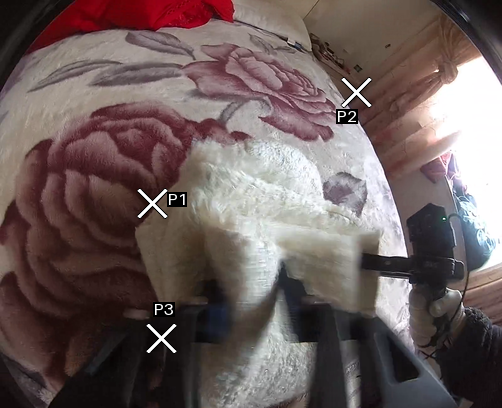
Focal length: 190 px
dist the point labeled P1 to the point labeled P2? 163cm
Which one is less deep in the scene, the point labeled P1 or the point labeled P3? The point labeled P3
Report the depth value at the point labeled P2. 113cm
